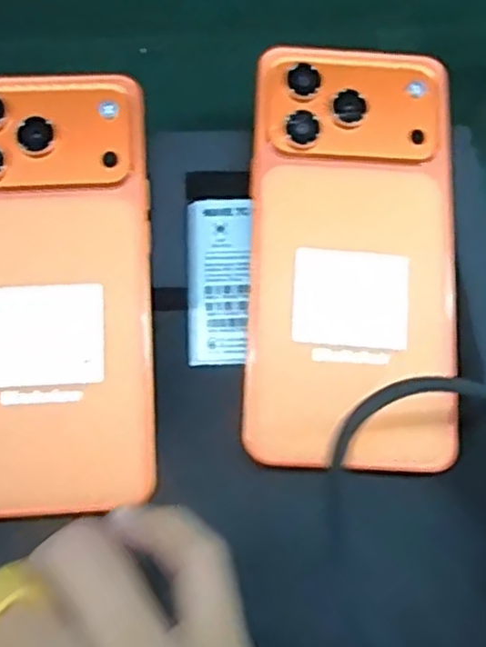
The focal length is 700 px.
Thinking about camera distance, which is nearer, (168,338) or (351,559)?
(351,559)

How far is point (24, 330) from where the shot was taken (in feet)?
0.814

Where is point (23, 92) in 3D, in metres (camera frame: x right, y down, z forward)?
(-0.083, -0.088, 0.260)

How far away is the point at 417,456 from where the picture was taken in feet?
0.826

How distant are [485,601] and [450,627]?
0.049ft

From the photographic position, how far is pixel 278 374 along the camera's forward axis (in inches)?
10.08

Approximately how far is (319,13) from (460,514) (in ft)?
0.790

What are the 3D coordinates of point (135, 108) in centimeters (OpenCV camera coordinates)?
(-4.2, -8.3, 26.6)

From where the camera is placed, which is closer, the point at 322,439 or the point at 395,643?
the point at 395,643

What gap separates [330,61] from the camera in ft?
0.891

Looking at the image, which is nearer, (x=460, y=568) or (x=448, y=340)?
(x=460, y=568)

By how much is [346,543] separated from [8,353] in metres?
0.132

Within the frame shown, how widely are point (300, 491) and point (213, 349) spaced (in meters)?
0.062

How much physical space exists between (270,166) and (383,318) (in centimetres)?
7.2

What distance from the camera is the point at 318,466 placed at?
0.821ft

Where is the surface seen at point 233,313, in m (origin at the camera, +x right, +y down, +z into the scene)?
(-0.004, -0.004, 0.277)

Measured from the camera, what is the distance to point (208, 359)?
0.269 m

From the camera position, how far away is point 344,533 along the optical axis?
0.240 metres

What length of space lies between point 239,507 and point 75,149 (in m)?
0.143

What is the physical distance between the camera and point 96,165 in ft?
0.853

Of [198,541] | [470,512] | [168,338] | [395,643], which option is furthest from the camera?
[168,338]

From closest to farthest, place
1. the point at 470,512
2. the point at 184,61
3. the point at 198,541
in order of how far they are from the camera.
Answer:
the point at 198,541, the point at 470,512, the point at 184,61

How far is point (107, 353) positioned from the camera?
0.816ft
